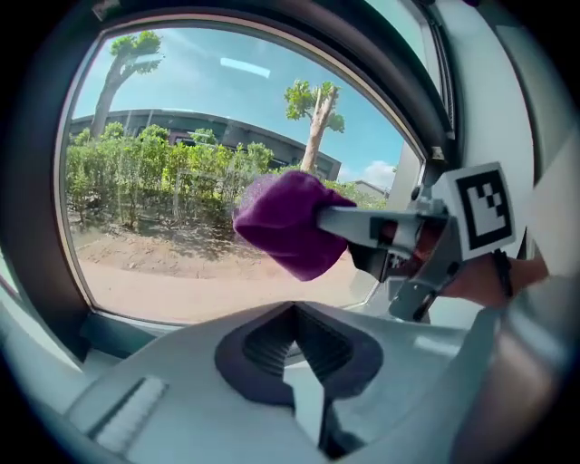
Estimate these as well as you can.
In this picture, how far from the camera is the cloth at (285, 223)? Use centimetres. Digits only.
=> 12.9
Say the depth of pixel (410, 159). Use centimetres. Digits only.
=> 37.7
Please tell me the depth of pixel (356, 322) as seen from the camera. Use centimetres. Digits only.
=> 6.7
